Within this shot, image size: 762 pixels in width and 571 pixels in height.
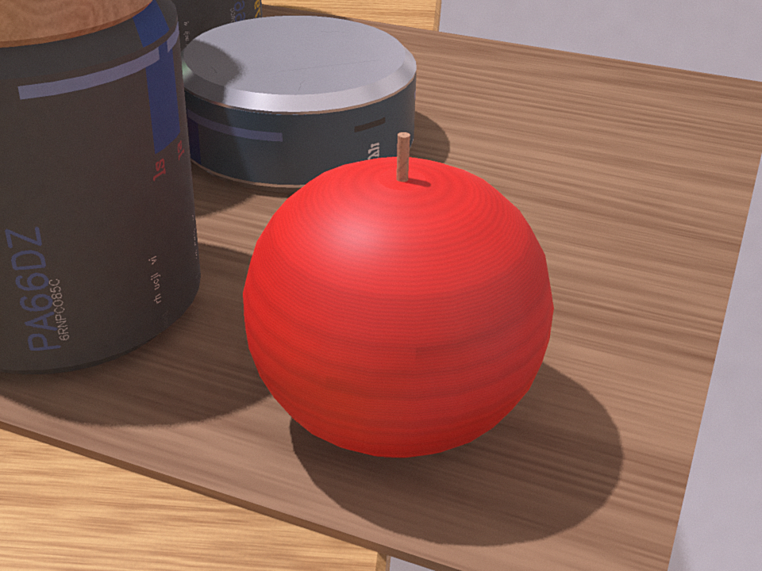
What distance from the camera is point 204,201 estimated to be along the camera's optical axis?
33.9 centimetres

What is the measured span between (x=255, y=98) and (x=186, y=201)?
0.240ft

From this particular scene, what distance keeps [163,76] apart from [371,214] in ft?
0.23

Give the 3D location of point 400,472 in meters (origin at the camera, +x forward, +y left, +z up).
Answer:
(0.234, -0.004, -0.043)

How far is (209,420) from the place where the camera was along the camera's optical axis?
0.25 metres

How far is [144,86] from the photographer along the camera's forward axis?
23.3 centimetres

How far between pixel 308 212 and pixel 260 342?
2.9cm

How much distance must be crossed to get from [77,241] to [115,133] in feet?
0.09

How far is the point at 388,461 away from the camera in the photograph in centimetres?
23.7

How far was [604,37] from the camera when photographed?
2.78m

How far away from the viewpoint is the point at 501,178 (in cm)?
35.7

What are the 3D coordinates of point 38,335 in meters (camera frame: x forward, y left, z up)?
(0.247, 0.082, -0.012)

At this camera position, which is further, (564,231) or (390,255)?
(564,231)

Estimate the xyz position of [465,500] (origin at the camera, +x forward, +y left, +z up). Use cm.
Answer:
(22.7, -1.9, -4.7)

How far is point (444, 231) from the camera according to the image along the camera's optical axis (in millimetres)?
205

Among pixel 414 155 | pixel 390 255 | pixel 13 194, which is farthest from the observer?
pixel 414 155

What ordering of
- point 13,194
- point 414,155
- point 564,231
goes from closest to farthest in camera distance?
point 13,194 < point 564,231 < point 414,155

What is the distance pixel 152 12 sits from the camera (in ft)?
0.78

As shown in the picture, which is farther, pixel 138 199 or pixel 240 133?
pixel 240 133

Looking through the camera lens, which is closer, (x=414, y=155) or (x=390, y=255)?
(x=390, y=255)

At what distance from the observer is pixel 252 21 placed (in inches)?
15.13

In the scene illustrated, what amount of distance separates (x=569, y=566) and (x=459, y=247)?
2.75 inches

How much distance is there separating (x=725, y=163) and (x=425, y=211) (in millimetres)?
202
